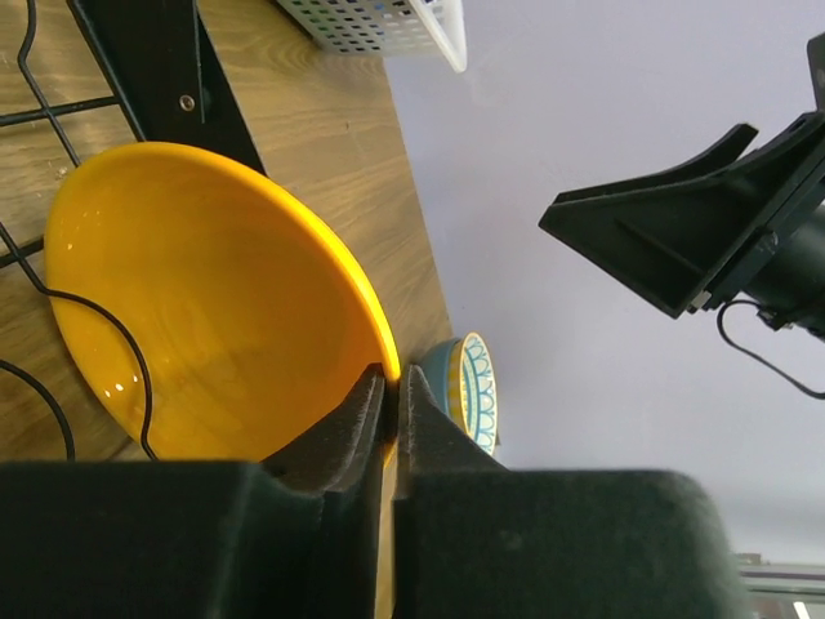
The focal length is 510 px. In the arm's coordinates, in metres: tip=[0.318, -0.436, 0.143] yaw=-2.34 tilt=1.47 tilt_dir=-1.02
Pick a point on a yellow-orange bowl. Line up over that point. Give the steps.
Yellow-orange bowl: at (255, 321)
Going straight down, the gripper lands at: (148, 411)
Offset right in the image ≈ -0.005 m (measured in the arm's xy plane; from this camera angle, the point appears right of the landing spot)
Offset up in the image ≈ 0.026 m
Image right, in the arm's axes = (cos(yaw), sin(yaw)) = (cos(-2.34), sin(-2.34)) = (-0.696, -0.718)
Image up, in the arm's axes = (-sin(yaw), cos(yaw)) = (0.718, -0.696)
Move = offset right * image right + offset up * image up = -0.005 * (-0.696, -0.718) + 0.026 * (0.718, -0.696) = (0.022, -0.015) m
New position = tip + move = (0.318, -0.436) + (0.022, -0.015) = (0.340, -0.451) m
Distance to move = sqrt(0.022^2 + (-0.015)^2) = 0.027 m
Lined up to begin with (within 0.02 m)? 0.027 >= 0.02, so no
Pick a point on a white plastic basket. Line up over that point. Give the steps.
White plastic basket: at (348, 26)
Going straight down, the gripper lands at: (148, 411)
Offset right in the image ≈ 0.069 m
Offset up in the image ≈ 0.287 m
Image right, in the arm's axes = (cos(yaw), sin(yaw)) = (cos(-2.34), sin(-2.34)) = (-0.696, -0.718)
Image up, in the arm's axes = (-sin(yaw), cos(yaw)) = (0.718, -0.696)
Move = offset right * image right + offset up * image up = 0.069 * (-0.696, -0.718) + 0.287 * (0.718, -0.696) = (0.158, -0.249) m
New position = tip + move = (0.318, -0.436) + (0.158, -0.249) = (0.476, -0.685) m
Distance to move = sqrt(0.158^2 + (-0.249)^2) = 0.295 m
Lined up to begin with (within 0.02 m)? 0.295 >= 0.02, so no
